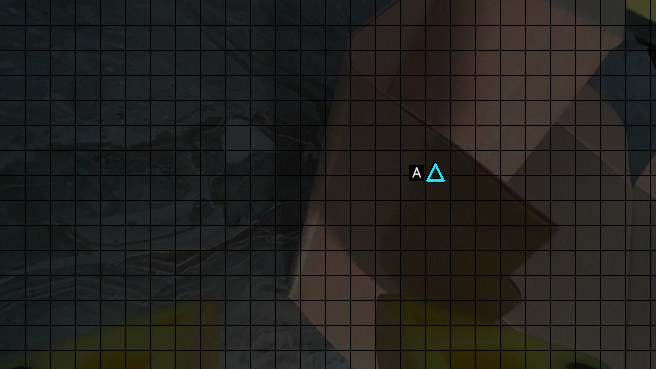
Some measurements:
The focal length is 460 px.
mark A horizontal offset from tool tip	Right: 2.3 cm.
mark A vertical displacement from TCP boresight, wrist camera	Up: 3.5 cm.
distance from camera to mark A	7.7 cm.
